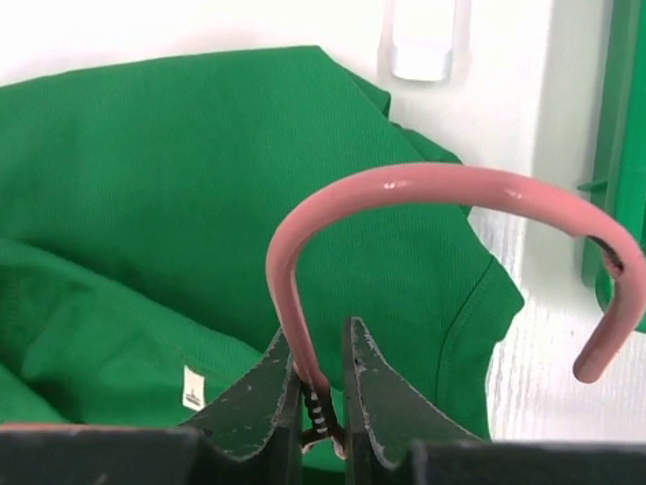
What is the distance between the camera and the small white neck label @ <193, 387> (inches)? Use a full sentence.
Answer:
The camera sees the small white neck label @ <193, 387> at a depth of 9.3 inches.
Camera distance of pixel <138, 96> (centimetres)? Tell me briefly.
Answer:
The z-distance from the camera to pixel <138, 96> is 25.9 centimetres.
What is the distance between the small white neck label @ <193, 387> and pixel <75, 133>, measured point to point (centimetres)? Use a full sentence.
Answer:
The vector from the small white neck label @ <193, 387> to pixel <75, 133> has a length of 13.2 centimetres.
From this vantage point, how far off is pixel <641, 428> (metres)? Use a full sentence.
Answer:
The estimated depth of pixel <641, 428> from the camera is 0.263 metres.
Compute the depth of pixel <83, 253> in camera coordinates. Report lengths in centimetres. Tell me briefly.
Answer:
The z-distance from the camera to pixel <83, 253> is 25.3 centimetres.
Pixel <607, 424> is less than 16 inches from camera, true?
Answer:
Yes
